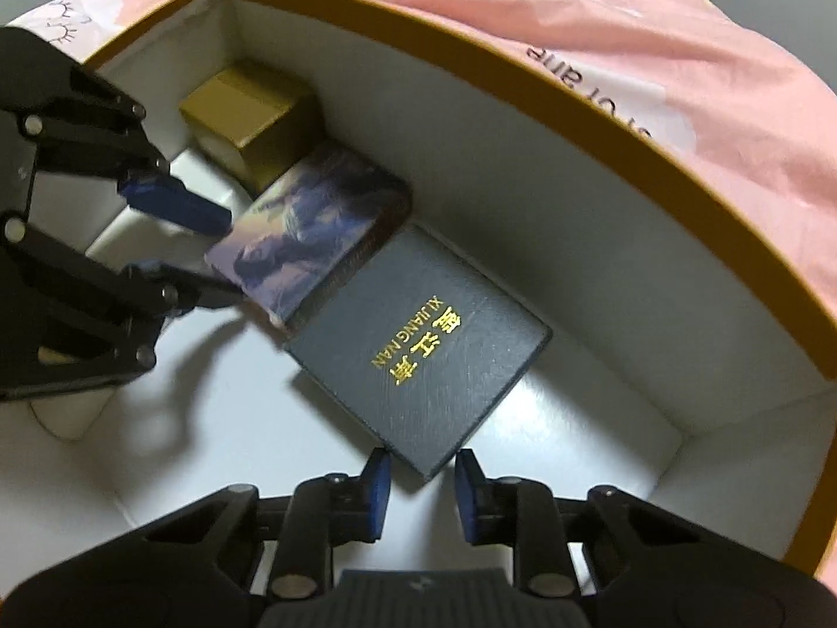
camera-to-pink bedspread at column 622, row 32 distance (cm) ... 26
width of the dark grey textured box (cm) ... 6
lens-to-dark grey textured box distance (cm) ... 14
